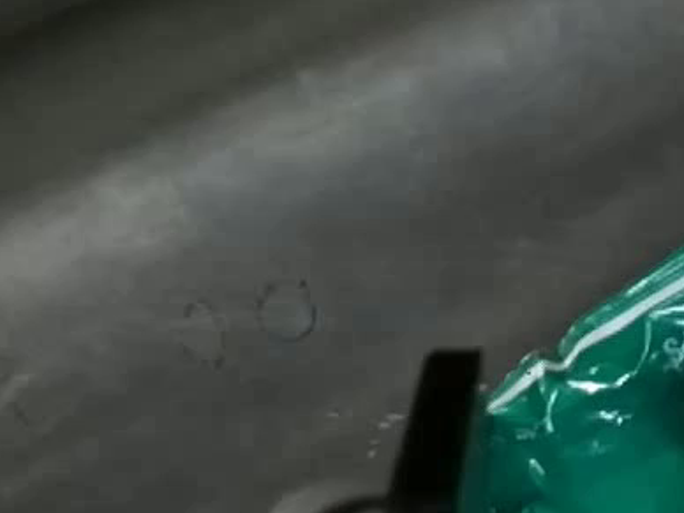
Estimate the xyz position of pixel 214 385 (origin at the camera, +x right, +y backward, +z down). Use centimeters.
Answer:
(-3.3, -36.1, 3.5)

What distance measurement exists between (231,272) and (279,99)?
0.05 meters

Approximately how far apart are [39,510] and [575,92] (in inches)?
7.37

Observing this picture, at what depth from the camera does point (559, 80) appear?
0.32 meters

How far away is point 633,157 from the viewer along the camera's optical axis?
1.068 ft

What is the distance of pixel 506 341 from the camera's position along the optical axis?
1.132ft

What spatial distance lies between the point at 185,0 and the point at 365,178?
0.06m

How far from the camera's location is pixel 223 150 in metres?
0.34

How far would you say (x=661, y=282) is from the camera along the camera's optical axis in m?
0.28

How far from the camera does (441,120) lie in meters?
0.33

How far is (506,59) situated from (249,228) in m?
0.08

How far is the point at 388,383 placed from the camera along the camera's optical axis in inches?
13.91

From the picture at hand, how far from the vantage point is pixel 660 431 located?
27.5 centimetres

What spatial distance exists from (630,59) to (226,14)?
0.10 m

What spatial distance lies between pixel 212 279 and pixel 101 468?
0.209 feet

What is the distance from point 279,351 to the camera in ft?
1.17

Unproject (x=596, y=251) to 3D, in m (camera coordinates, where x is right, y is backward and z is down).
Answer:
(0.067, -0.334, -0.001)

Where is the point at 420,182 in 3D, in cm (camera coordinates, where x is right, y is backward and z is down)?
(2.1, -33.6, -1.9)
